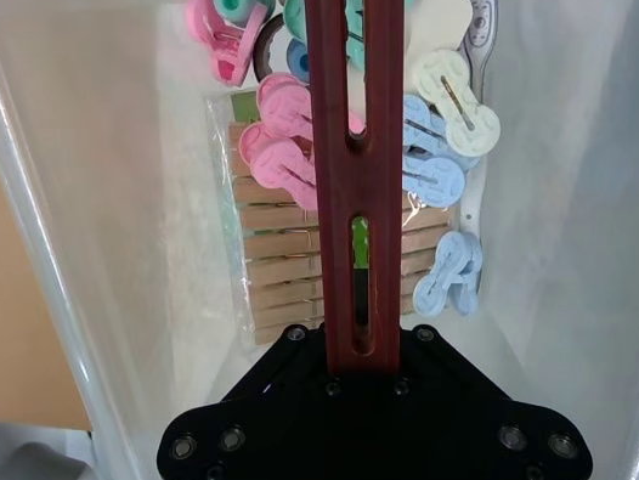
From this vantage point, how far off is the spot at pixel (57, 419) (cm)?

50.0 cm

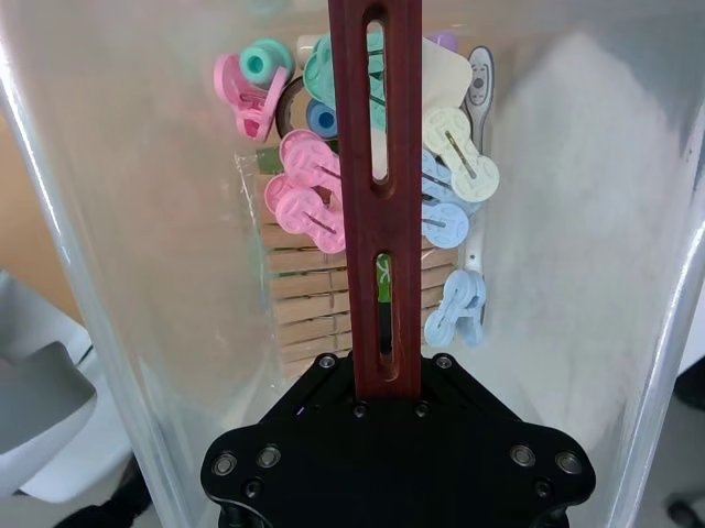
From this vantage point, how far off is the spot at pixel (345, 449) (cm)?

11.2 cm

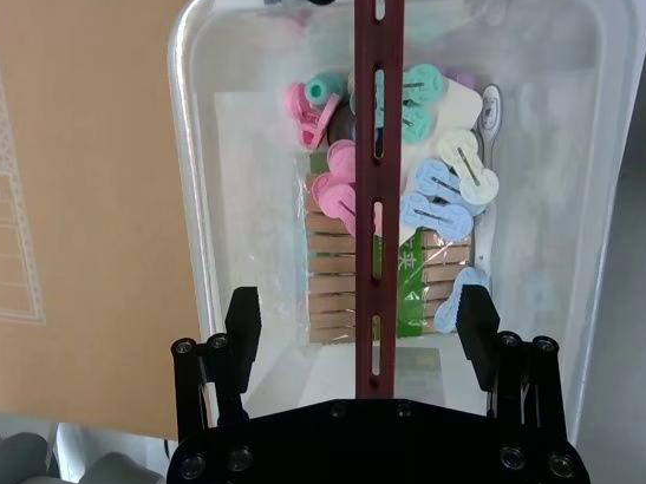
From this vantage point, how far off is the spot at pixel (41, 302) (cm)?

50.6 cm

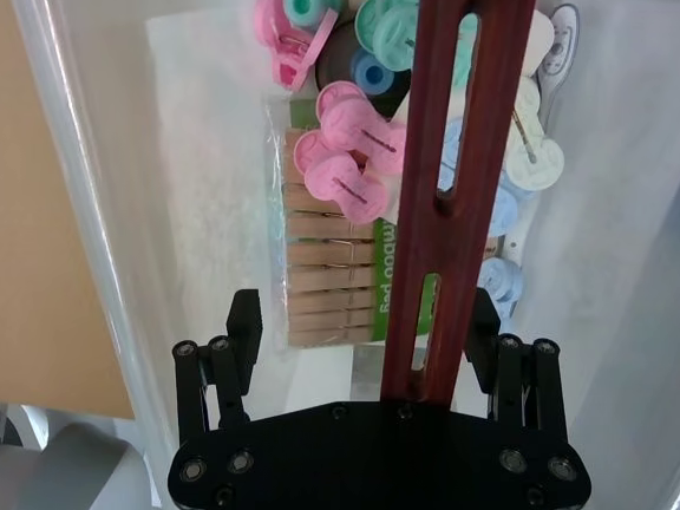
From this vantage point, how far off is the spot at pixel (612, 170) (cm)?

23.6 cm

